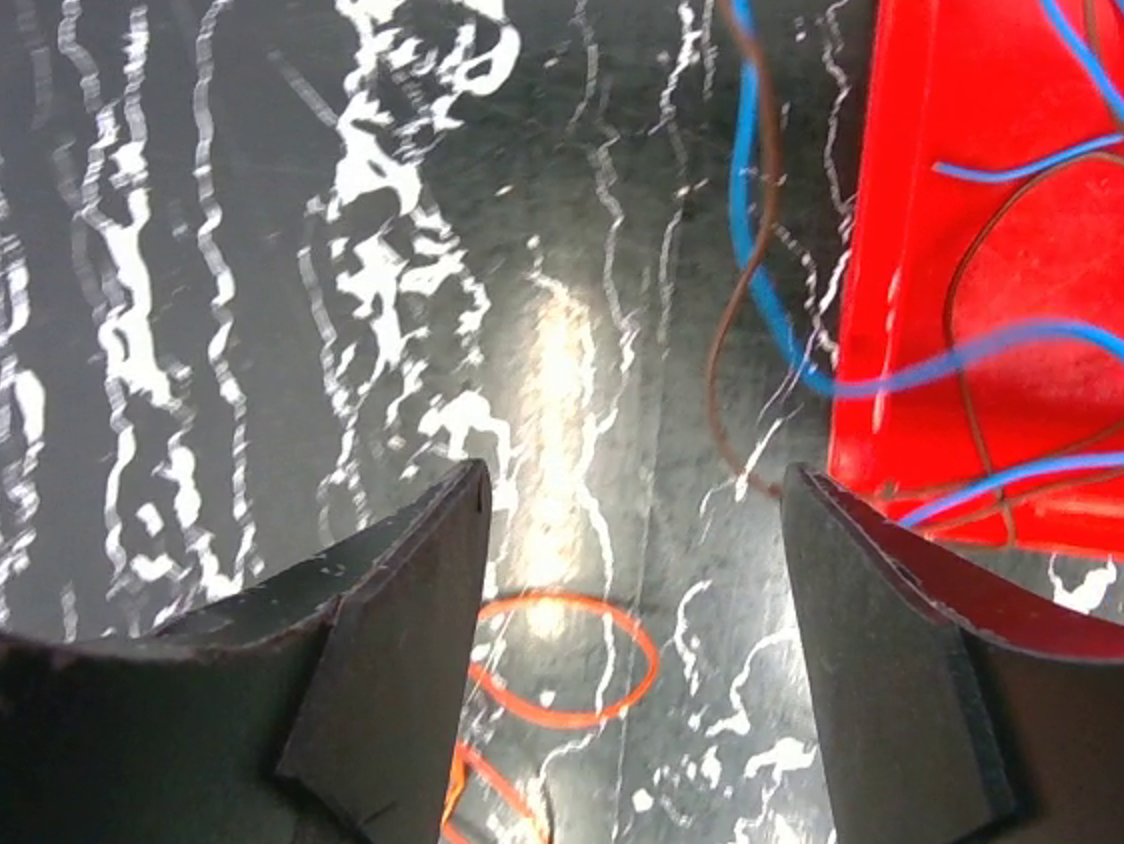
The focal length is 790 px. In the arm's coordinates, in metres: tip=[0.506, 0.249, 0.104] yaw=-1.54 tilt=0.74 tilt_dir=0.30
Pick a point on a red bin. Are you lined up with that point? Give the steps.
Red bin: at (1077, 271)
Going straight down, the gripper lands at: (710, 396)
Error right in the picture ≈ 0.095 m
Error up in the picture ≈ 0.037 m
Picture right, in the arm's axes = (cos(yaw), sin(yaw)) = (cos(-1.54), sin(-1.54)) = (0.031, -1.000)
Picture up, in the arm's axes = (-sin(yaw), cos(yaw)) = (1.000, 0.031)
Move = error right × picture right + error up × picture up = 0.095 × (0.031, -1.000) + 0.037 × (1.000, 0.031) = (0.040, -0.094) m
New position = tip + move = (0.506, 0.249) + (0.040, -0.094) = (0.546, 0.155) m
Length of the move = √(0.040² + (-0.094)²) = 0.102 m
Lined up (within 0.02 m)? 0.102 ≥ 0.02, so no
